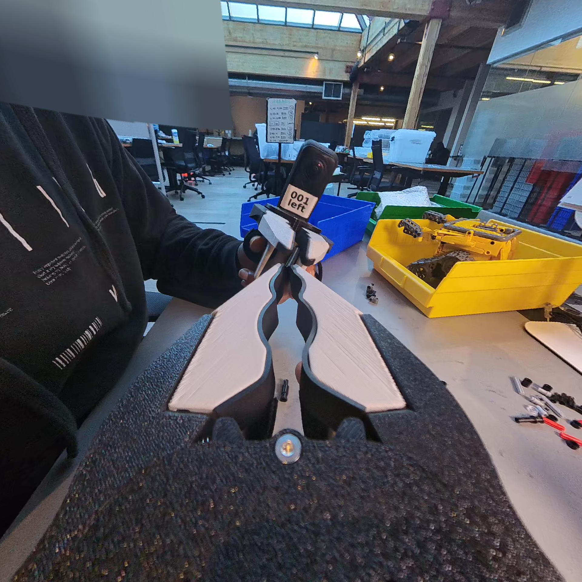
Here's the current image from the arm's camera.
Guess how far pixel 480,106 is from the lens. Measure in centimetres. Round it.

Roughly 483 cm.

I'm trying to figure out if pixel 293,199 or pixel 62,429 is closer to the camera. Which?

Pixel 62,429 is closer.

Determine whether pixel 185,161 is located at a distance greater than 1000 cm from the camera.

No.

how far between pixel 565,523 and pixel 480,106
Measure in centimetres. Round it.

approx 699 cm

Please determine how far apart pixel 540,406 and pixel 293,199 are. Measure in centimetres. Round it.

Approximately 35 cm.

